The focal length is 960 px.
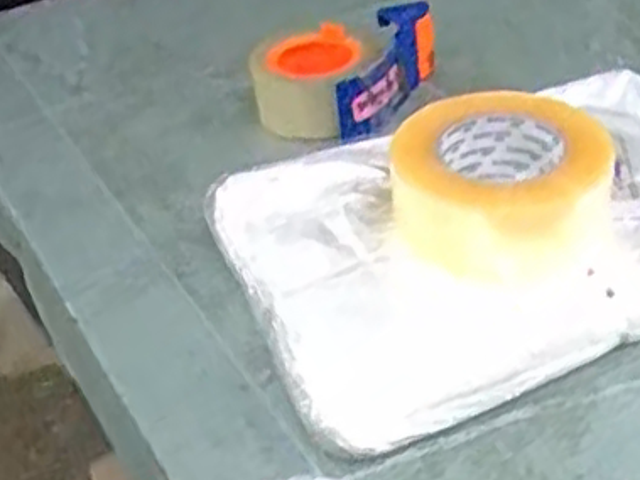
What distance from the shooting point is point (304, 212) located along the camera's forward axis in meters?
0.617

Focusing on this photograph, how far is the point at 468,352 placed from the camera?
52.6cm

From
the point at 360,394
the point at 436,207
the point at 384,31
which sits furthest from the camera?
the point at 384,31

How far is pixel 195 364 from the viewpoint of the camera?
1.928ft

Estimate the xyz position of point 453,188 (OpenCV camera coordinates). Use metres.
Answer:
(0.081, -0.031, 0.575)

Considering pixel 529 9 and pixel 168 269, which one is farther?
pixel 529 9

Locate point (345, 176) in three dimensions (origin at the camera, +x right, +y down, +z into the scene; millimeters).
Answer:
(17, -42, 638)

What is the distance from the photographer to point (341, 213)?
2.030ft

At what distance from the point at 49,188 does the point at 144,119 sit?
3.75 inches

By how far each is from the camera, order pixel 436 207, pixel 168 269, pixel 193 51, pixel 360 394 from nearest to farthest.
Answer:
1. pixel 360 394
2. pixel 436 207
3. pixel 168 269
4. pixel 193 51

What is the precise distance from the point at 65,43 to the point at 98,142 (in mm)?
171

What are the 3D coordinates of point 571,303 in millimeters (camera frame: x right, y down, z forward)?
(143, 36, 539)

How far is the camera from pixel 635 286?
0.544 meters

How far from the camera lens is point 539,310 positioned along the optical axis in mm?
540

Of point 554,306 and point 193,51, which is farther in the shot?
point 193,51

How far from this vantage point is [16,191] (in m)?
0.771

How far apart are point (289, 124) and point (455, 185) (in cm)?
22.9

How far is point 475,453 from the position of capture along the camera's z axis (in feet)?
1.644

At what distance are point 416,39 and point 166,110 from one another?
22.2cm

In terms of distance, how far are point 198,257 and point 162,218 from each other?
64 mm

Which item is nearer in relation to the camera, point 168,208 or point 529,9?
point 168,208

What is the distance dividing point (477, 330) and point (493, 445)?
6.5 cm

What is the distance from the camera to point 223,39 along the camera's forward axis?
924 mm
